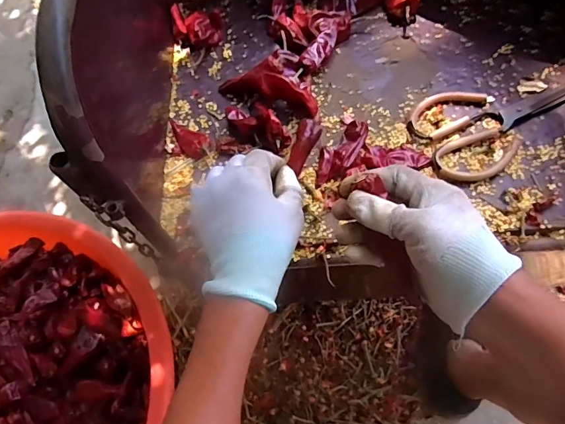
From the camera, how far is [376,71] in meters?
0.528

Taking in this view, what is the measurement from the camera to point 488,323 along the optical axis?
260 mm

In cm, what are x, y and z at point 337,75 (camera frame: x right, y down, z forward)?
(6.8, -16.4, 53.0)

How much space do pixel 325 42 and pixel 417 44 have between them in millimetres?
116

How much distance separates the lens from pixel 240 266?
1.050ft

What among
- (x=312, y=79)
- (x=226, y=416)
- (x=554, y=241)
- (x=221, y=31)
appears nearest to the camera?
(x=226, y=416)

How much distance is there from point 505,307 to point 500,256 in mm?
33

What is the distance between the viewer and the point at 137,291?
627 mm

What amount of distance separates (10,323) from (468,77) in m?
0.706

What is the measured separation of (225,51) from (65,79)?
1.054 ft

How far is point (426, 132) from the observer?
47.6cm

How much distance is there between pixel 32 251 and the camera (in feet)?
2.252

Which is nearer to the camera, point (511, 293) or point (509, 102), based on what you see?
point (511, 293)

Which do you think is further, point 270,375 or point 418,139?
point 270,375

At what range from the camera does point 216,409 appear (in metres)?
0.285

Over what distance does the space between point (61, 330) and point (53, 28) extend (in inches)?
18.89

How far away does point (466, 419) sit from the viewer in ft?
2.271

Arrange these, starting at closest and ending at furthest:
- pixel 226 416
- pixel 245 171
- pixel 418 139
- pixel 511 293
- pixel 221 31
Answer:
pixel 511 293
pixel 226 416
pixel 245 171
pixel 418 139
pixel 221 31

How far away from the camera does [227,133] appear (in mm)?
504

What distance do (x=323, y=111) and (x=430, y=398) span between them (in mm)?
553

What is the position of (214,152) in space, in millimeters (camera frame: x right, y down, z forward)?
(-77, -66, 488)

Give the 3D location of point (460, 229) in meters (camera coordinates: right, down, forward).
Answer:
(0.116, 0.013, 0.269)

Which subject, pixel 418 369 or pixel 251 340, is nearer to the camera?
pixel 251 340
